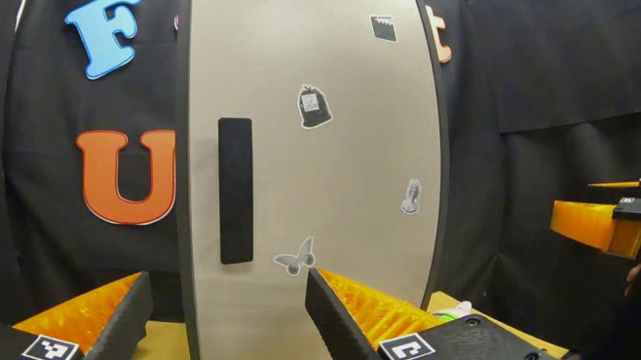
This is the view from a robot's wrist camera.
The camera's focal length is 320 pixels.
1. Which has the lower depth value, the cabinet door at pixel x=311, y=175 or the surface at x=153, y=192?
The cabinet door at pixel x=311, y=175
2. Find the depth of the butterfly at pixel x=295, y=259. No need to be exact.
Roughly 33 centimetres
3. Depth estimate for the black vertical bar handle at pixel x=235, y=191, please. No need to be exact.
Roughly 29 centimetres
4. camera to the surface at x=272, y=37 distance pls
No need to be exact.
Roughly 29 centimetres
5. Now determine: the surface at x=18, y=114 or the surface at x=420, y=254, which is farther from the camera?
The surface at x=18, y=114
